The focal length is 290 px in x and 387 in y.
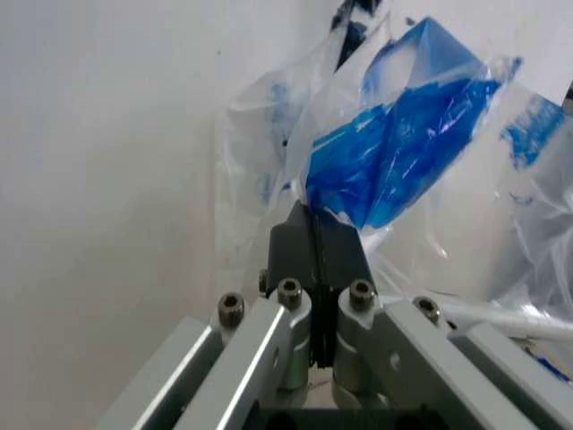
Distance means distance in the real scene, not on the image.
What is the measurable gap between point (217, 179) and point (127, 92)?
0.104m

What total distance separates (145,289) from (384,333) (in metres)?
0.345

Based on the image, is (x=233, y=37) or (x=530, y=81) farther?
(x=530, y=81)

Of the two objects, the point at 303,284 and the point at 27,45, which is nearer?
the point at 303,284

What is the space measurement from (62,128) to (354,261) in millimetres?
289

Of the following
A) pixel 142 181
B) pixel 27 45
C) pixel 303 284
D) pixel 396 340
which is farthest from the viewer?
pixel 142 181

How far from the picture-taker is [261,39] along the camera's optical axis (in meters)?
0.300

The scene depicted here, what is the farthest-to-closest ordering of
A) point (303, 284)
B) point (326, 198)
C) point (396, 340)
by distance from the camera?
point (326, 198) > point (303, 284) > point (396, 340)

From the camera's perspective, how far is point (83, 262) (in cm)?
31.6

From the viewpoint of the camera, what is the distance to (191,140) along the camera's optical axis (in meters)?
0.311

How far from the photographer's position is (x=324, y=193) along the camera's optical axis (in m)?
0.124

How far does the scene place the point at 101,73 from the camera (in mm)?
261

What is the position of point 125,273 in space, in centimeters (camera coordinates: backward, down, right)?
(-33.8, 5.0, -18.5)

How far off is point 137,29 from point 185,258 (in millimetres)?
193

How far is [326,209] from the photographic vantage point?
0.126 meters

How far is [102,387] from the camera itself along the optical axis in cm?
38.4

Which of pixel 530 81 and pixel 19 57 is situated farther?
pixel 530 81

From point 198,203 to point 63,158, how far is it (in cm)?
13.1

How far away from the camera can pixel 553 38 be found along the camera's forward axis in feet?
1.518

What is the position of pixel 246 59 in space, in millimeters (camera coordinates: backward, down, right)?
(-302, -122, -39)

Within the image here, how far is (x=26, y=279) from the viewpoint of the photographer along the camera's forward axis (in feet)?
0.986

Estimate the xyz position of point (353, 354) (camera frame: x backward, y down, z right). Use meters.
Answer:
(-0.086, 0.031, 0.021)

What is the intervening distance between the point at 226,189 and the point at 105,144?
0.396 feet
